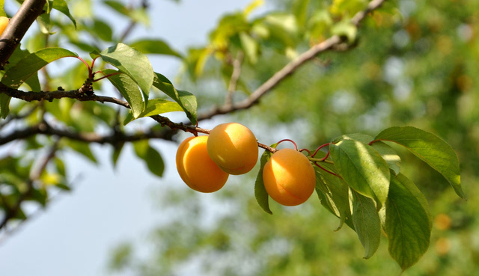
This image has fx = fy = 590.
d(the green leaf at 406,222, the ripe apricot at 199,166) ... 13.0 cm
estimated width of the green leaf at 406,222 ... 2.8 cm
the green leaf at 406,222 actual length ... 5.6 cm
